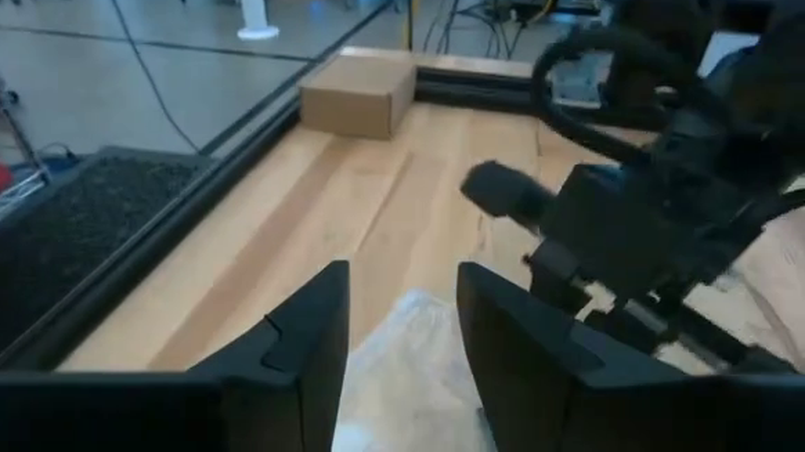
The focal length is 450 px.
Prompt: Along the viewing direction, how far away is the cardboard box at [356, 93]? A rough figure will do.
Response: 469 millimetres.

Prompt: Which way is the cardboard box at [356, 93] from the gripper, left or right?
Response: Left.

